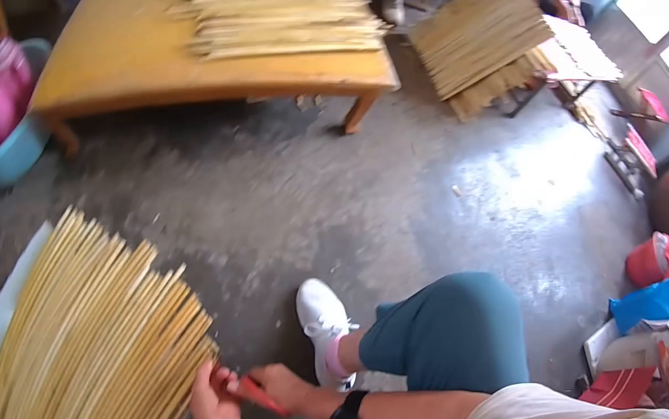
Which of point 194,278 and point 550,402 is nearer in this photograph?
point 550,402

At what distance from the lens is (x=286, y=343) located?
723 mm

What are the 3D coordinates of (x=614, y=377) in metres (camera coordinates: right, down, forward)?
(0.780, 0.502, 0.645)

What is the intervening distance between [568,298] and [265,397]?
1.04m

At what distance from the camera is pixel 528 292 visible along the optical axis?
927 mm

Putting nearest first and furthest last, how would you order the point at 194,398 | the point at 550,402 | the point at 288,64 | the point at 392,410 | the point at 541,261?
1. the point at 550,402
2. the point at 392,410
3. the point at 194,398
4. the point at 288,64
5. the point at 541,261

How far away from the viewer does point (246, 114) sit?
96.1 centimetres

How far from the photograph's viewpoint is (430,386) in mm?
367

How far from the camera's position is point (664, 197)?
1283 mm

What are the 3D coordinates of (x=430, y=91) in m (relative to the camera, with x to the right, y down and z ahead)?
(0.348, -0.438, 1.176)

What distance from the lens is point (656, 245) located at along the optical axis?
3.036 ft

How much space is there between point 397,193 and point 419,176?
0.328ft

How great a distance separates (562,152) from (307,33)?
1.24m

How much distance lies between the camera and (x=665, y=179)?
1285mm

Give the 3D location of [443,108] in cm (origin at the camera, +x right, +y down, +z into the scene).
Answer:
(39.3, -37.0, 116.7)

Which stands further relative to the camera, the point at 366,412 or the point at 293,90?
the point at 293,90

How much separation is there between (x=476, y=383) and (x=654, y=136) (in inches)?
99.55

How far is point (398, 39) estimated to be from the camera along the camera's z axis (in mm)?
1274

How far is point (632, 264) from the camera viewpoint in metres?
1.10

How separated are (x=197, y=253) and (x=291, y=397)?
1.529 feet

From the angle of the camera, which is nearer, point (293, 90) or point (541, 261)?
point (293, 90)

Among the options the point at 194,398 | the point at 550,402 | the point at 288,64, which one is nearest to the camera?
the point at 550,402

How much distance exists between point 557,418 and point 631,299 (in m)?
1.12
